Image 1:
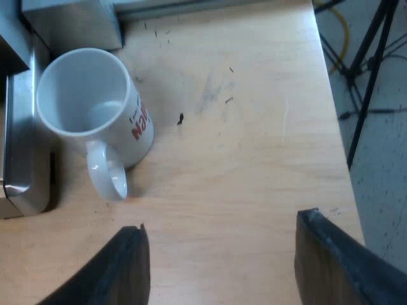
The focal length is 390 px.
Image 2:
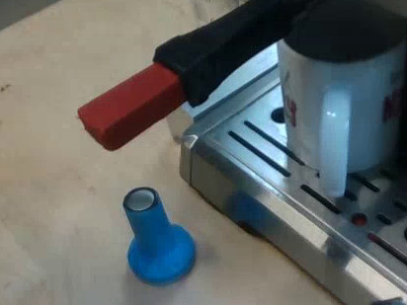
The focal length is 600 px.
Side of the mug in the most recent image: right.
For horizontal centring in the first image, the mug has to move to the right.
